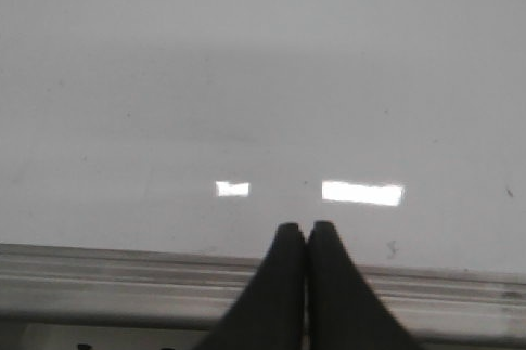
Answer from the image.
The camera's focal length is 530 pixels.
(1) How far is the rail seen at (x=87, y=273) laterally from where the fingertips are in cm?
Solution: left: 6.5
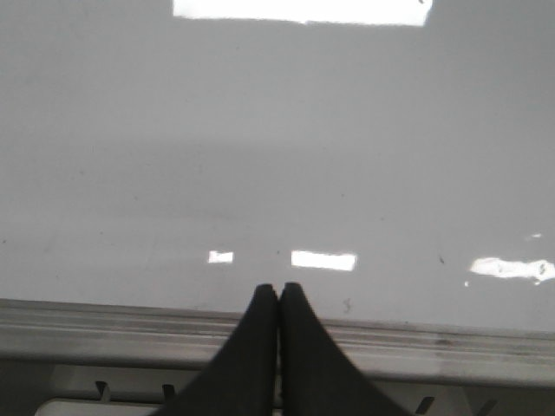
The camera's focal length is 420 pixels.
(2) How far is the board seen at (x=260, y=156) laterally from where the fingertips are in cm?
Solution: left: 0.8
